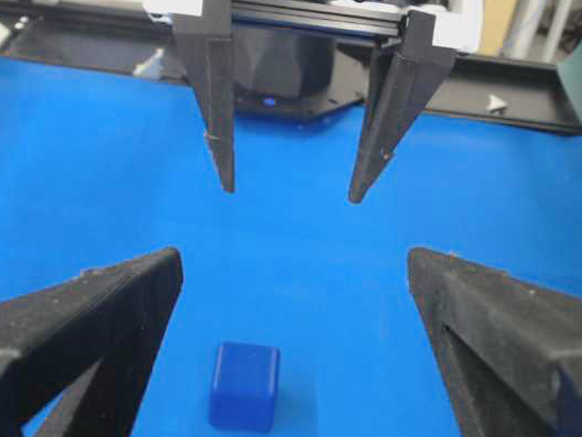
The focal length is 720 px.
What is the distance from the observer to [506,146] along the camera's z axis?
0.76m

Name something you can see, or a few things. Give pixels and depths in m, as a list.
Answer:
- block [244,384]: 0.426 m

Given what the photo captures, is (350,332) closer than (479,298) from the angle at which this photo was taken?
No

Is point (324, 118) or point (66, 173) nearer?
point (66, 173)

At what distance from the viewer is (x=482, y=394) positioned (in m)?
0.13

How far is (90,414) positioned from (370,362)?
404mm

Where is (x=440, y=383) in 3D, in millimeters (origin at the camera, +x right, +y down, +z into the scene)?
(106, 117, 501)

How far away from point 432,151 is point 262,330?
12.42 inches

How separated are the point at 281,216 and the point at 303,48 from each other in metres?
0.21

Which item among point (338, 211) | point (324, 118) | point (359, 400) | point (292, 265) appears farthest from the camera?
point (324, 118)

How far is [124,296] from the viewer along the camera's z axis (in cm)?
12.2

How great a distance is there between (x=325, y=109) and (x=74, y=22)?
0.34m

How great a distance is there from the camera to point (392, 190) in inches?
26.64

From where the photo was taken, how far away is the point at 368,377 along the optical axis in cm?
49.8

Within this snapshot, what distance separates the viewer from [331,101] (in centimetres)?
76.4

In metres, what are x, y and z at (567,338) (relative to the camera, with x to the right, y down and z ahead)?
(0.038, 0.016, 0.097)

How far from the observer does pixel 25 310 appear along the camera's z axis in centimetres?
10.5

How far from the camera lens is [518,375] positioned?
10.1 cm
